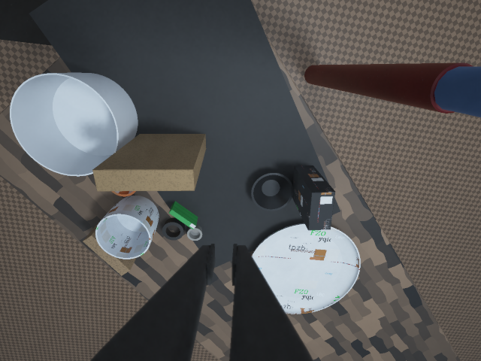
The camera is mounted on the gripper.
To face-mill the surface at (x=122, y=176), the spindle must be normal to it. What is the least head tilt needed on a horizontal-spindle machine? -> 90 deg
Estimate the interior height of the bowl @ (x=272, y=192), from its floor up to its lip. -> 0.9 inches
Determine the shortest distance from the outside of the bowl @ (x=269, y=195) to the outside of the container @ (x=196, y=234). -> 5.5 inches
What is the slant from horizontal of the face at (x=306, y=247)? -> 0 deg
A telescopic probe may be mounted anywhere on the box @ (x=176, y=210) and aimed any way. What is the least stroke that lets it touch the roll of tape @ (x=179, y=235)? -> 0.8 inches
